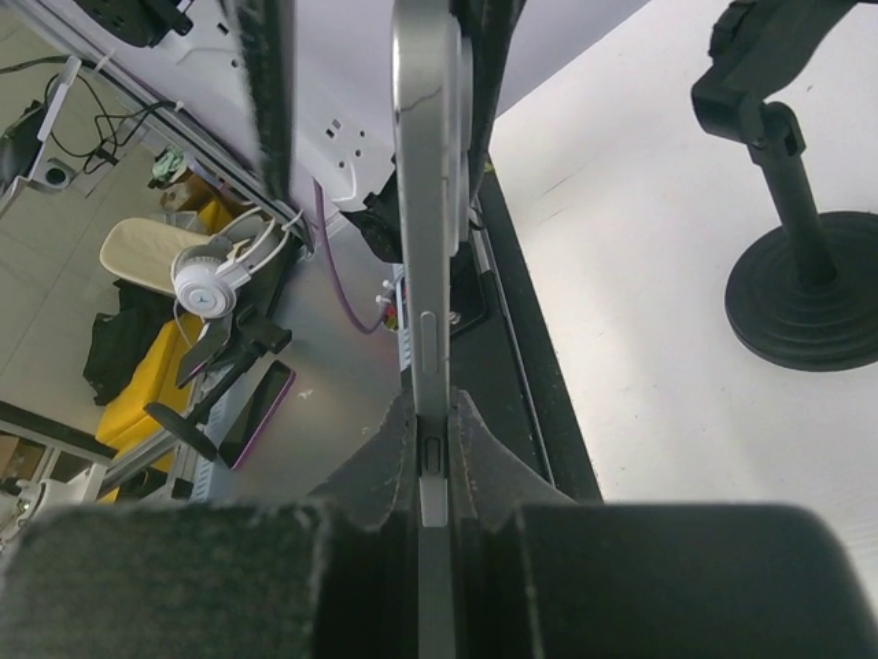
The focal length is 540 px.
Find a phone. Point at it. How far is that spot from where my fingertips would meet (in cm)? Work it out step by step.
Where the fingertips would meet: pixel (435, 400), depth ≈ 14.9 cm
Phone: pixel (279, 378), depth ≈ 71.8 cm
Forward = object depth - fingertip depth = 71.8 - 14.9 = 56.9 cm
Right of the fingertips ≈ -21.5 cm
Down from the fingertips ≈ 3.8 cm
Total distance = √(forward² + right² + down²) = √(56.9² + (-21.5)² + 3.8²) = 60.9 cm
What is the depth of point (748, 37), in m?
0.20
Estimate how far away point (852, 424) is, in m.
0.29
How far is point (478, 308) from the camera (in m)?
0.54
